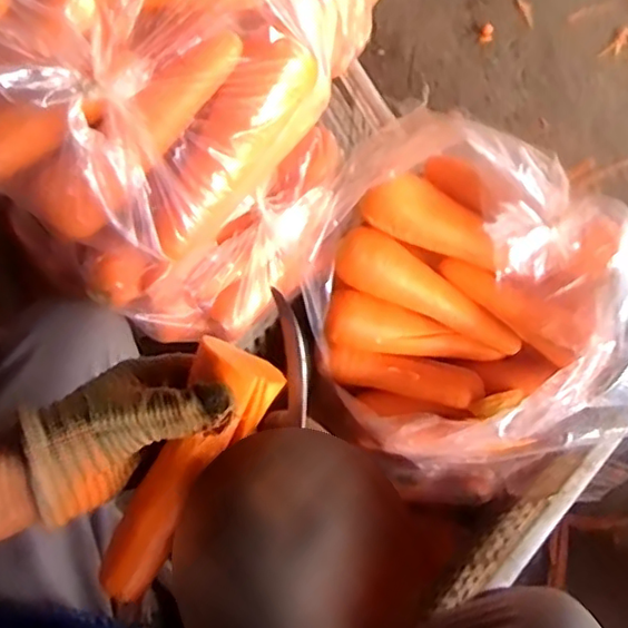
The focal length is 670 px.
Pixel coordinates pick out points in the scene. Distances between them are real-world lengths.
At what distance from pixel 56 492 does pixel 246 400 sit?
0.351 ft

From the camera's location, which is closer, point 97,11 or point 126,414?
point 126,414

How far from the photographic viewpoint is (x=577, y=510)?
3.049ft

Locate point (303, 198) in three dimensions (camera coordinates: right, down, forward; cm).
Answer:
(-1.0, -10.4, 60.1)

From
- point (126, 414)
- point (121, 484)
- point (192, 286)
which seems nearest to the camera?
point (126, 414)

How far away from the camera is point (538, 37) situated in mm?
1219

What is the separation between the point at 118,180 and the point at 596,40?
1.08m

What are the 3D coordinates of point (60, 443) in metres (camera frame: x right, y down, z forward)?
(-0.126, 0.065, 0.333)

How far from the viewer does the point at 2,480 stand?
13.32 inches

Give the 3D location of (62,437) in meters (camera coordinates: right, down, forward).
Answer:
(-0.126, 0.062, 0.335)

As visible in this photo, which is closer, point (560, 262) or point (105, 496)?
point (105, 496)

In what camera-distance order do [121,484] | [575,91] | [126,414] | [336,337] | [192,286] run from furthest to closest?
1. [575,91]
2. [336,337]
3. [192,286]
4. [121,484]
5. [126,414]

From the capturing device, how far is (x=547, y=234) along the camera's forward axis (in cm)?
59.2

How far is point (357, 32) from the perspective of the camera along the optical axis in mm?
689

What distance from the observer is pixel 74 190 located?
45.9 centimetres

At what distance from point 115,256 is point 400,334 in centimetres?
28.0

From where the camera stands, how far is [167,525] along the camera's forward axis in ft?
1.25

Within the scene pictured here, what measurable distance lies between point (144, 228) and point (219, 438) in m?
0.17

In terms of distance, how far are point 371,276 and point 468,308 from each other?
10.6 cm

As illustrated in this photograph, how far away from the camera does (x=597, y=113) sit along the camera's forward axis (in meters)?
1.15

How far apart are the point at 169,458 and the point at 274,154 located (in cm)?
24.2

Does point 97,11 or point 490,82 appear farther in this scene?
point 490,82

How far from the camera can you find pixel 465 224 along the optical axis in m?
0.63
